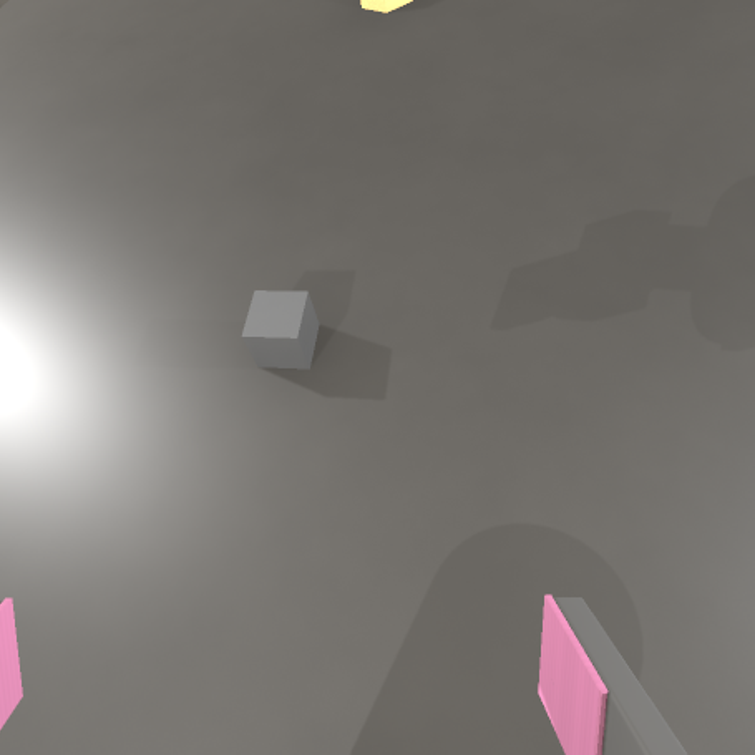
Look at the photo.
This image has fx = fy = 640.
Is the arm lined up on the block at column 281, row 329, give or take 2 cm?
no
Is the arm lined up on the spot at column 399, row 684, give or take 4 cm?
no
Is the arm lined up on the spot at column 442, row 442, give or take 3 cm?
no
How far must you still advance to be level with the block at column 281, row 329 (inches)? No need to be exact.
Something like 8 in.
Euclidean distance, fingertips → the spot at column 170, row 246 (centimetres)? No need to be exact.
I estimate 31 cm.
